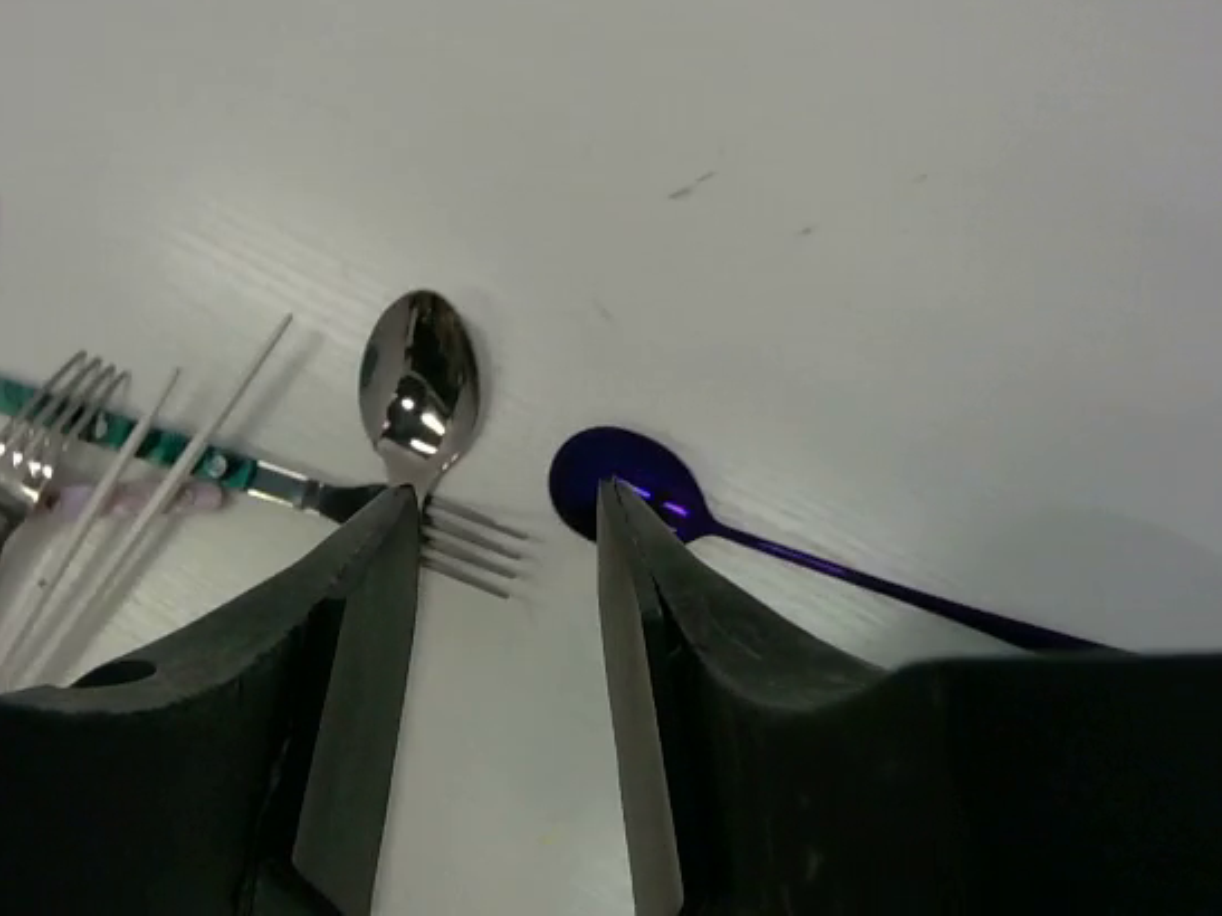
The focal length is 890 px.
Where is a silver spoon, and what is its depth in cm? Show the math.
Pixel: (425, 380)
Opposite edges: (419, 291), (419, 497)
Apparent span = 497 - 291 = 206 px
Real span ≈ 6.9 cm
Depth = focal length × real span / apparent span = 890 × 6.9 / 206 = 29.8 cm
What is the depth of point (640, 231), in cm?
31.1
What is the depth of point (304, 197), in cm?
31.9
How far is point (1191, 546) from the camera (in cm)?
29.1
